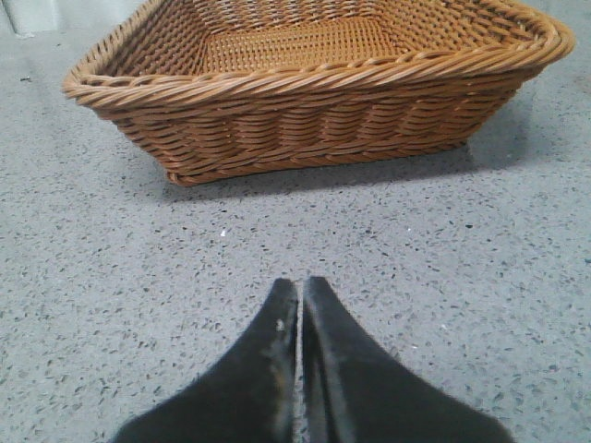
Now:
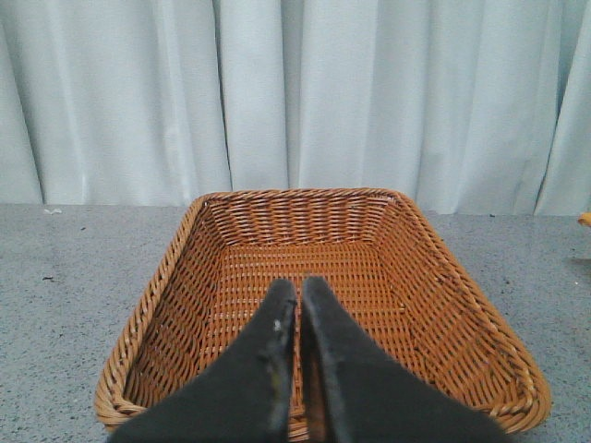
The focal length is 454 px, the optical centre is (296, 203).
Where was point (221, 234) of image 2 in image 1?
[203, 21]
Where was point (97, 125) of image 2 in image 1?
out of view
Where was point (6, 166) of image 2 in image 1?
out of view
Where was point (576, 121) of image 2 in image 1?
out of view
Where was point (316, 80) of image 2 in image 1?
out of view
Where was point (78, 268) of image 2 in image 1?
[57, 70]
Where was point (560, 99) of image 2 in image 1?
out of view
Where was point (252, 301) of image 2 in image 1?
[242, 66]
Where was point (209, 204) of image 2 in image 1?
out of view
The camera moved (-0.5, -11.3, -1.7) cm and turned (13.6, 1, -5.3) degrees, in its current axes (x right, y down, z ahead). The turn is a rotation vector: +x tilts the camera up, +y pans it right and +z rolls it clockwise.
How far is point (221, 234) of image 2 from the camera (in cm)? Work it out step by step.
Same point in image 1: (203, 21)
Lens distortion: small
With the camera's turn undone = (203, 21) rotated by (-13.6, -1, 5.3) degrees = (212, 129)
Shift in y = 129 − 234 = -105 px
Pixels from centre = 129 − 203 = -74 px
Depth = (focal length × move down − pixels from centre × move ahead) / shift = (454 × (-11.3) − (-74) × (-1.7)) / (-105) = (-5130.2 − 125.8) / (-105) = -5256 / (-105) = 50.1 cm
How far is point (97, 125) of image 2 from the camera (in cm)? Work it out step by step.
Same point in image 1: out of view, so can't triangulate
Estimated depth ≈ 62.3 cm
